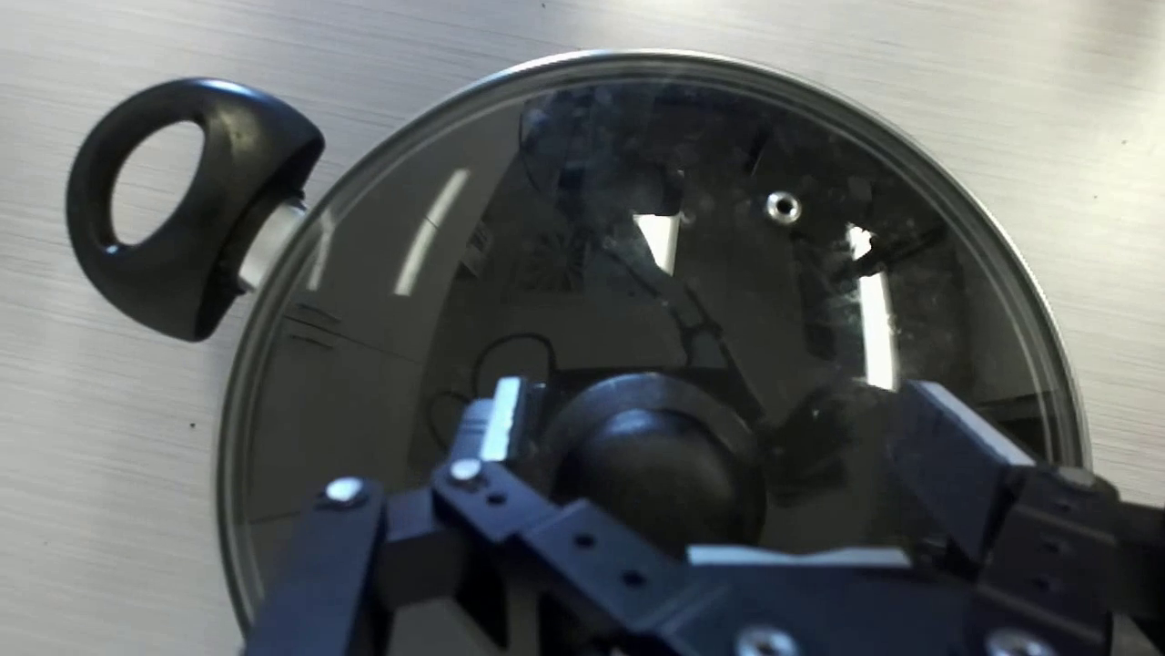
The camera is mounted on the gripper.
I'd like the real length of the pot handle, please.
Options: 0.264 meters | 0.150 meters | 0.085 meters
0.085 meters

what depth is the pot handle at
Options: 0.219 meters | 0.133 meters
0.219 meters

